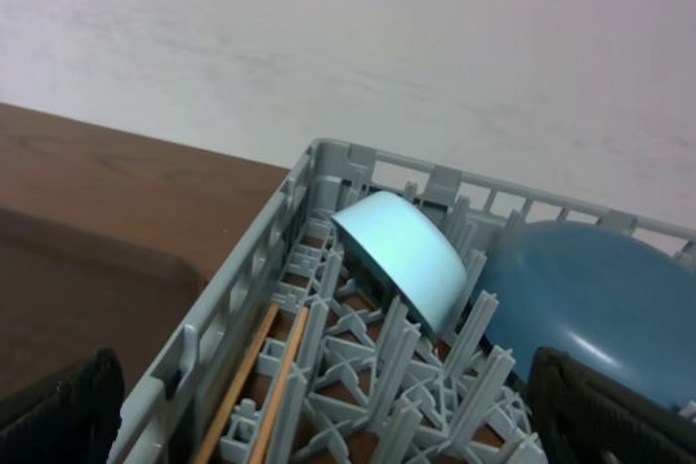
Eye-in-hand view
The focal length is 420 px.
left/right + up/down from the gripper axis to the wooden chopstick near (224, 411)
Options: right 55 mm / down 129 mm | right 55 mm / up 129 mm | left 55 mm / up 129 mm | left 55 mm / down 129 mm
Answer: left 55 mm / down 129 mm
I need the distance from the fingertips to the small white bowl near (391, 236).
Options: 344 mm | 610 mm | 194 mm | 109 mm
Answer: 194 mm
Lateral offset direction of the large dark blue dish near (599, 300) relative to the TCP: left or right?
Options: left | right
Answer: right
i need the depth for the wooden chopstick near (224, 411)
Options: 483 mm | 247 mm | 176 mm | 345 mm
Answer: 247 mm
